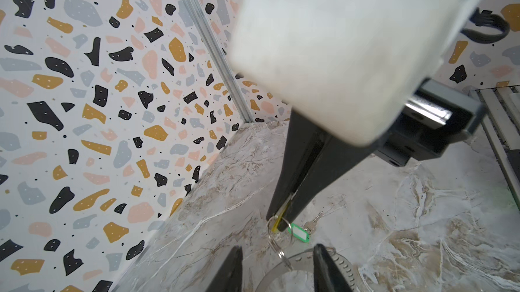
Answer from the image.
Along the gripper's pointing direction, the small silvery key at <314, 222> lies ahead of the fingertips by 22.8 centimetres.
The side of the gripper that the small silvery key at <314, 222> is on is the right.
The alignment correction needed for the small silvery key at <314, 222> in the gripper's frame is 8.1 centimetres to the right and 21.8 centimetres down.
